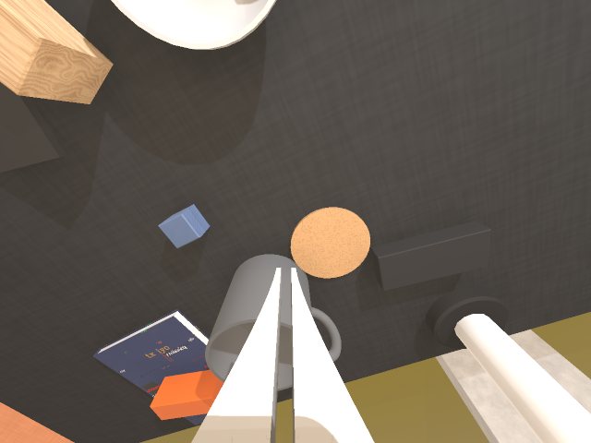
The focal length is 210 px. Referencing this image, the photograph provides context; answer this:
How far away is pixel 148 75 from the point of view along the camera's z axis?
0.549 ft

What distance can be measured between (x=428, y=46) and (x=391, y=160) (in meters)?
0.09

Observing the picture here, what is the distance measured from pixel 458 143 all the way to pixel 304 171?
0.470 feet

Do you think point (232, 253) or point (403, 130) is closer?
point (403, 130)

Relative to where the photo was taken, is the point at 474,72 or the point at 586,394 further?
the point at 586,394

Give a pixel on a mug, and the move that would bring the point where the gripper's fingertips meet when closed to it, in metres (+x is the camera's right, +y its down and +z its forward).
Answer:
(247, 310), offset (-0.032, 0.040, 0.061)

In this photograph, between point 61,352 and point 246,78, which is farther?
point 61,352

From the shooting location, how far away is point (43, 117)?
7.00 inches

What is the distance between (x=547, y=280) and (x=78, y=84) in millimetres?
510

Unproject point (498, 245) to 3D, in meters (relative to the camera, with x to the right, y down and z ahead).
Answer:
(0.229, 0.028, 0.238)

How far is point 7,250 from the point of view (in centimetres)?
22.8

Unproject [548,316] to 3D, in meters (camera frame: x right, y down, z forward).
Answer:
(0.343, 0.128, 0.284)

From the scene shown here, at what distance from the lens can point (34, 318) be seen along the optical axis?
26.7 cm

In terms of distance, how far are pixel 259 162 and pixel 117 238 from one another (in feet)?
0.57

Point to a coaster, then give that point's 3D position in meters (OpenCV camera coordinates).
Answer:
(330, 243), at (0.037, 0.023, 0.227)

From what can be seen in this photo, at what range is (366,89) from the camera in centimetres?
17.4

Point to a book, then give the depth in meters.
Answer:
[158,353], 0.281 meters

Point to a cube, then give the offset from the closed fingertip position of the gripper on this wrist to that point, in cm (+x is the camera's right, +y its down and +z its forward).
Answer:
(185, 226), offset (-9.6, -2.5, 8.8)

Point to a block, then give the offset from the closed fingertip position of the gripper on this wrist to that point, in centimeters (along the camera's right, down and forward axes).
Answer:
(47,54), offset (-14.2, -12.8, 2.2)

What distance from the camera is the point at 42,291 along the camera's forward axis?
0.821 ft

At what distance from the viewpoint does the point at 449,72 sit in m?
0.17

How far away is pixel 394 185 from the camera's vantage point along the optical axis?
20.8cm
